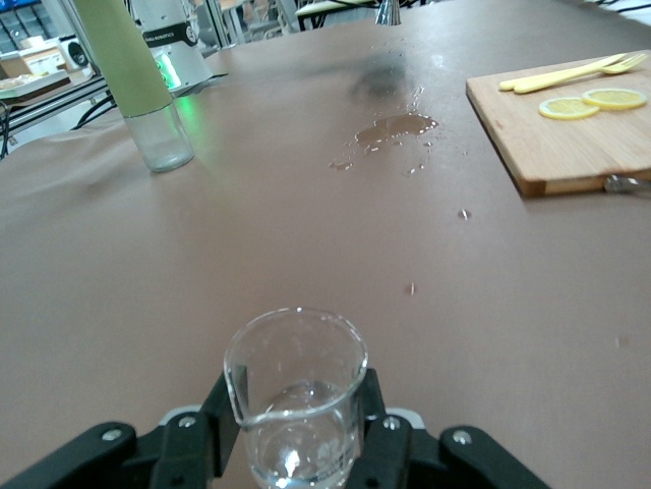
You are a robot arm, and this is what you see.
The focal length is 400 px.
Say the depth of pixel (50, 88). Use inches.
66.0 inches.

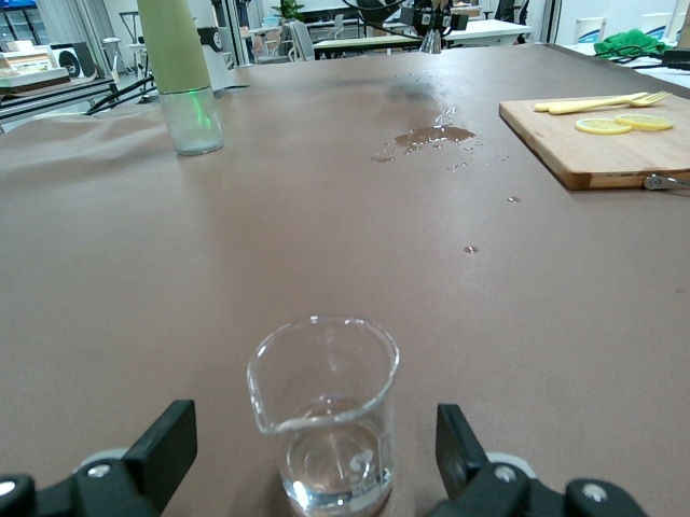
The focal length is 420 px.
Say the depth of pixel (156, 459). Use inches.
4.7 inches.

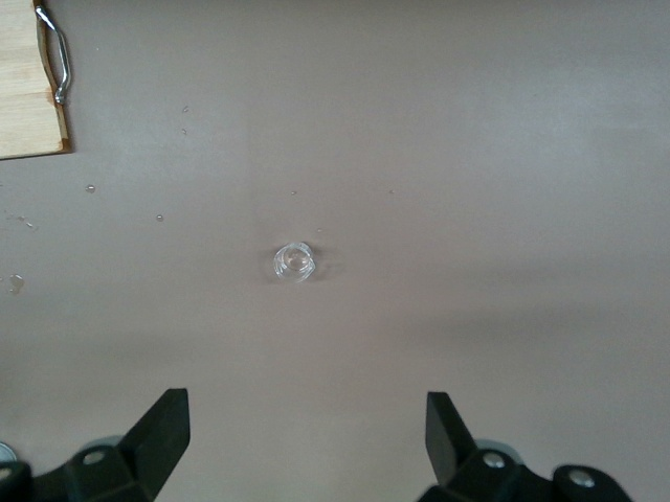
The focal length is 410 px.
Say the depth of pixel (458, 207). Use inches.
22.0 inches.

